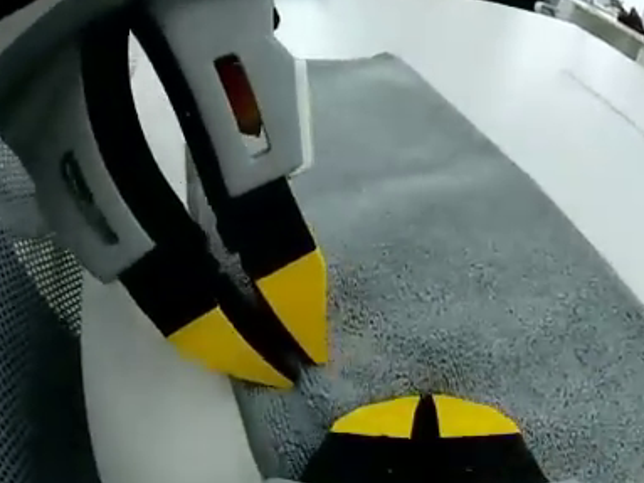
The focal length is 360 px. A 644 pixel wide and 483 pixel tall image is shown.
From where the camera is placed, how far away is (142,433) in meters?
0.115

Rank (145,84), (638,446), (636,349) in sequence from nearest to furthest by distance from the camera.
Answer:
(638,446), (636,349), (145,84)

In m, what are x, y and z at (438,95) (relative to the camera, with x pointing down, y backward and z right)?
(-0.126, -0.273, 0.093)

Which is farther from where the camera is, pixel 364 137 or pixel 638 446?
pixel 364 137

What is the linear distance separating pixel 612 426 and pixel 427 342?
9.0 cm

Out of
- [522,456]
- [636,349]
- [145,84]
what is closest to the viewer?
[522,456]

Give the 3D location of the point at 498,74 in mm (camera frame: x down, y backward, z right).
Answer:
(-194, -338, 191)

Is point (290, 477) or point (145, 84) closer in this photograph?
point (290, 477)

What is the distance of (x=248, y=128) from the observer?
0.090 m

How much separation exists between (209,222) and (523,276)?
0.526 feet

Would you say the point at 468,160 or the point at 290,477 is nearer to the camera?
the point at 290,477

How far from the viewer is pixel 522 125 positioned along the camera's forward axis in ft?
0.863

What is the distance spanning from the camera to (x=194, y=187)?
0.201m

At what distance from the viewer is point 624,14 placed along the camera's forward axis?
6.286 ft

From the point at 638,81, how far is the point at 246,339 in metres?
0.864

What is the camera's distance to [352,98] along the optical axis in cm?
26.1

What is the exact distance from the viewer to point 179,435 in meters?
0.116

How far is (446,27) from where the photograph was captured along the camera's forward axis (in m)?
0.455

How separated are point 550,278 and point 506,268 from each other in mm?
24

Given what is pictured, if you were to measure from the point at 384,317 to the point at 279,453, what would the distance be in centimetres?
6.9

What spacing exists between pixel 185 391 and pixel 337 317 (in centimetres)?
7.1

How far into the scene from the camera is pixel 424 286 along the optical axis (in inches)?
5.89

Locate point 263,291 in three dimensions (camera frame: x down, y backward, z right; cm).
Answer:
(1.5, -10.5, -1.8)
